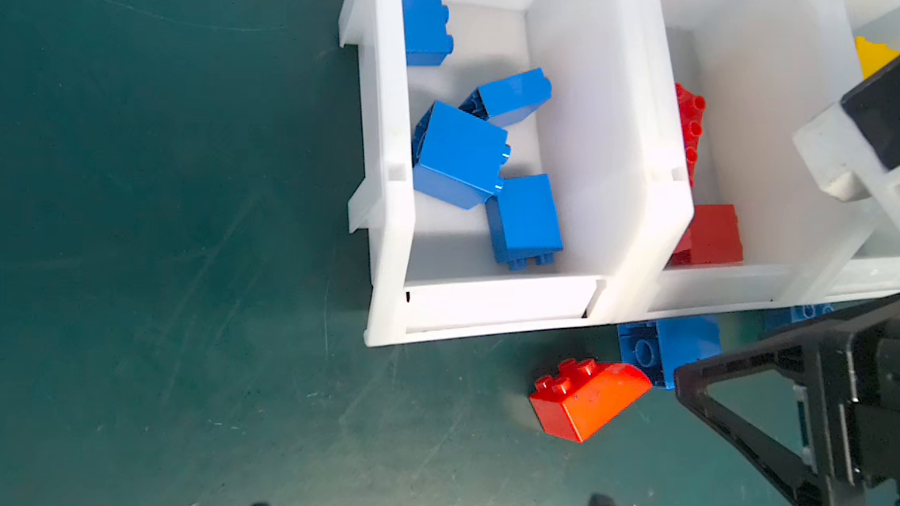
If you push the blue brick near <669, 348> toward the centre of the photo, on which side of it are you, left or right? Right.
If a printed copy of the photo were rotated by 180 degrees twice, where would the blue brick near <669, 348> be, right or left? Right.
